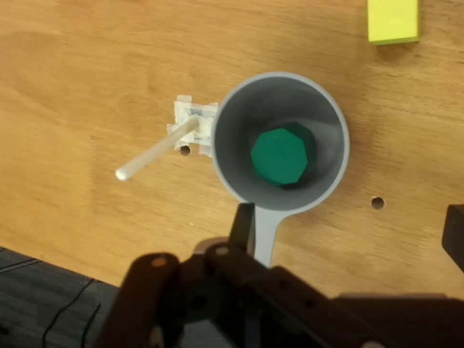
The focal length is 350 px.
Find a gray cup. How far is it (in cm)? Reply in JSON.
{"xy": [278, 98], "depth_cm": 24.4}
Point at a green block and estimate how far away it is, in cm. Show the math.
Pixel: (284, 146)
Edges: (258, 137), (307, 167)
Apparent size = √((307 - 258)² + (167 - 137)²) = 57 px
Actual size ≈ 3.7 cm
Distance = focal length × actual size / apparent size = 350 × 3.7 / 57 = 22.7 cm
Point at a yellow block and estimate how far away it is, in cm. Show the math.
Pixel: (391, 13)
Edges: (367, 22), (418, 21)
Apparent size = √((418 - 367)² + (22 - 21)²) = 51 px
Actual size ≈ 2.9 cm
Distance = focal length × actual size / apparent size = 350 × 2.9 / 51 = 19.9 cm
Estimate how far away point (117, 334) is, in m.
0.081
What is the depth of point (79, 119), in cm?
30.6
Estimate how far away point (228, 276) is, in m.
0.103
